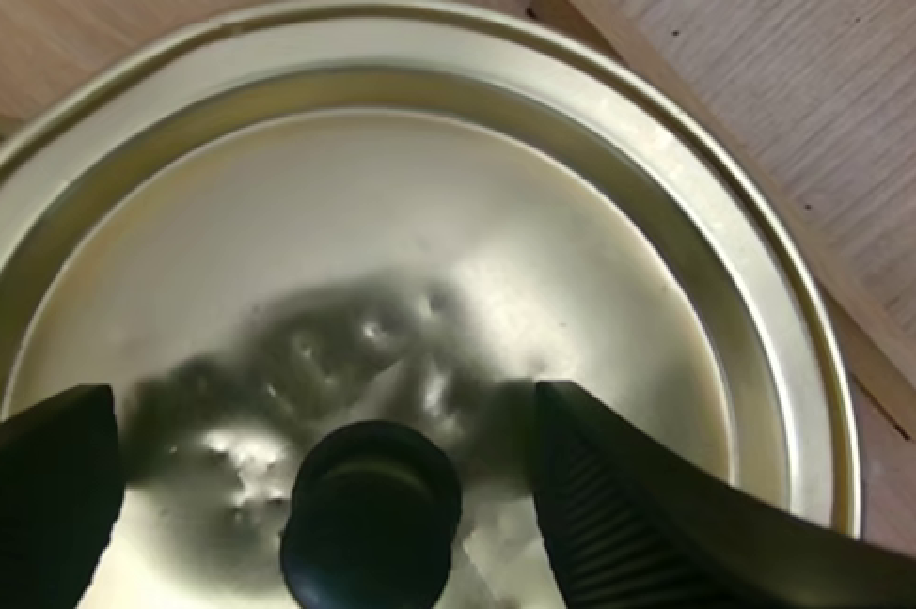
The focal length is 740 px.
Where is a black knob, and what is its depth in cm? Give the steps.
Position in the image: (373, 529)
Edge pixels: (291, 510), (449, 549)
Size in pixels = sqrt((449 - 291)^2 + (549 - 510)^2) = 163 px
Real size ≈ 2.2 cm
Distance = focal length * real size / size in pixels = 740 * 2.2 / 163 = 10.0 cm
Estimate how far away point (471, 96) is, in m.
0.129
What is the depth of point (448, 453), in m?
0.122
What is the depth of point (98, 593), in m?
0.126
